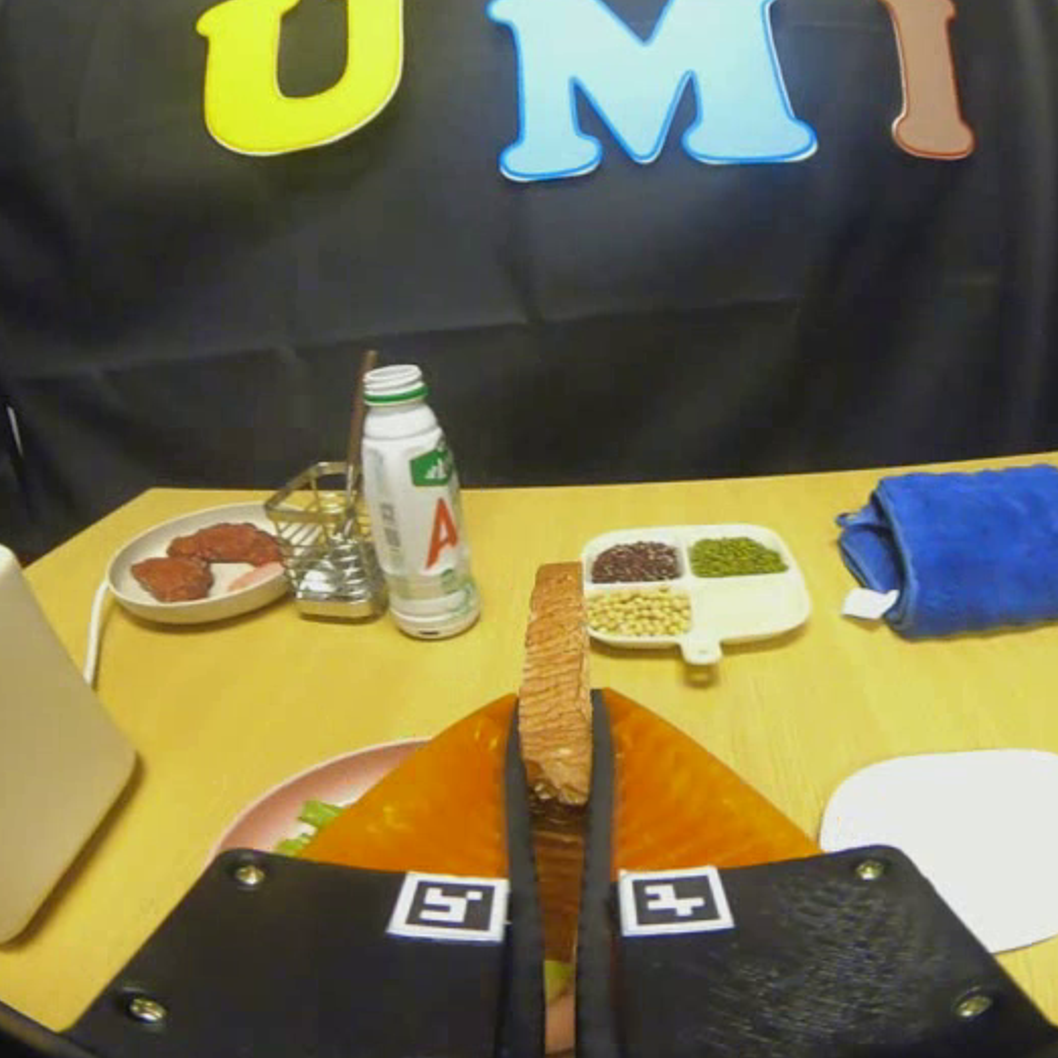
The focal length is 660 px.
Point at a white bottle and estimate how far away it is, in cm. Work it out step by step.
Position in the image: (418, 503)
Endpoints: (362, 510), (458, 493)
Size in the image = √((458 - 362)² + (510 - 493)²) = 97 px
True size ≈ 6.2 cm
Depth = focal length × true size / size in the image = 660 × 6.2 / 97 = 42.2 cm
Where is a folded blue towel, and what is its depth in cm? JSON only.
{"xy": [981, 548], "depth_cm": 36.0}
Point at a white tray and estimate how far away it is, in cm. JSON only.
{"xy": [971, 842], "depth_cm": 19.9}
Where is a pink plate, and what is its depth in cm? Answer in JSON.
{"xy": [317, 783], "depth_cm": 25.5}
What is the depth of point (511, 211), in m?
0.699
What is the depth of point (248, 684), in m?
0.376
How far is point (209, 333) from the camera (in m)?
0.758
